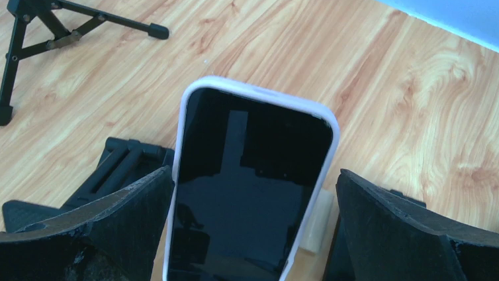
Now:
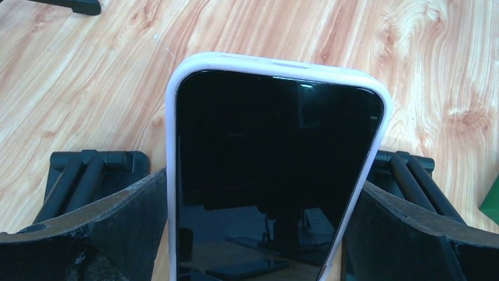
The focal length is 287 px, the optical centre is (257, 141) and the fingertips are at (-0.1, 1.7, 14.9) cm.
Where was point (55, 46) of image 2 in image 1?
[130, 59]
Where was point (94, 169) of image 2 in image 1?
[134, 155]
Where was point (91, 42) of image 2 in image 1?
[156, 60]
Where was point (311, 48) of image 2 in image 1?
[334, 88]
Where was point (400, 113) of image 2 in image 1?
[406, 158]
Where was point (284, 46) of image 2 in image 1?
[310, 83]
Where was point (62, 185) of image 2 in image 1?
[107, 164]
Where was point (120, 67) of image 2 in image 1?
[173, 81]
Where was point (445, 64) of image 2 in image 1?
[462, 120]
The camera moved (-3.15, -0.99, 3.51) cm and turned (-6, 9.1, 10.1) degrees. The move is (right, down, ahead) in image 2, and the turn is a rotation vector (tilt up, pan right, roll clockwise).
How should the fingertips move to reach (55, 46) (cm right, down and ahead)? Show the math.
In image 1: (130, 59)
Lens distortion: small
With the camera's turn undone = (130, 59) rotated by (6, -9.1, -10.1) degrees = (48, 47)
Parallax in x = 48 - 55 = -7 px, too small to triangulate
Estimated depth ≈ 24.4 cm
Right of the camera ≈ -17.4 cm
Down from the camera ≈ -8.2 cm
Offset = (right, down, depth) - fingertips = (-17.4, -8.2, 24.4) - (-0.1, 1.7, 14.9) = (-17.3, -9.9, 9.5) cm
Between the fingers? no
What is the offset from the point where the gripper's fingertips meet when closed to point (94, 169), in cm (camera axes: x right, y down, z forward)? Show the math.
In image 1: (134, 155)
Lens distortion: small
With the camera's turn undone = (134, 155) rotated by (6, -9.1, -10.1) degrees = (79, 152)
Parallax in y = 152 - 169 = -17 px
Pixels from centre = 152 - 141 = 11 px
Depth = (focal length · move down - pixels from centre · move ahead) / parallax = (287 · (-0.99) - 11 · 3.51) / (-17) = (-284.13 - 38.61) / (-17) = -322.74 / (-17) = 19.0 cm
Right of the camera = (x - centre x) · depth / focal length = (94 - 257) · 19.0 / 287 = -10.8 cm
Down from the camera = (y - centre y) · depth / focal length = (169 - 141) · 19.0 / 287 = 1.9 cm
Offset = (right, down, depth) - fingertips = (-10.8, 1.9, 19.0) - (-0.1, 1.7, 14.9) = (-10.7, 0.2, 4.1) cm
Between the fingers? no
